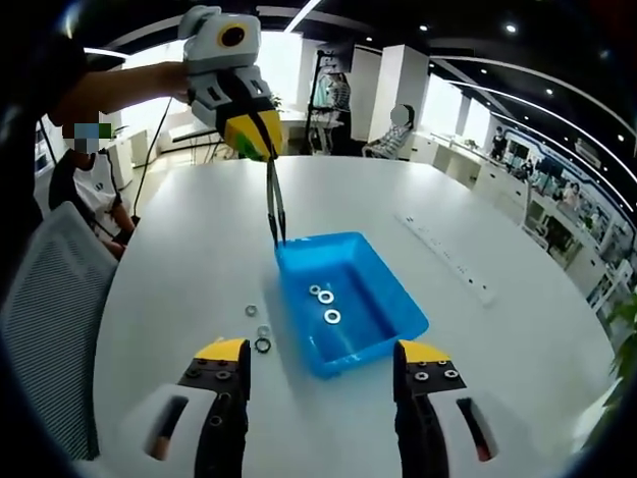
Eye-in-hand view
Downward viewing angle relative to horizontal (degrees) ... 37
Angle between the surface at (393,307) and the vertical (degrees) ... 9
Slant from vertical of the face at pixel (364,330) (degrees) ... 90
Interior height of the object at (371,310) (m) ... 0.050
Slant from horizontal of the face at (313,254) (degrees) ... 82
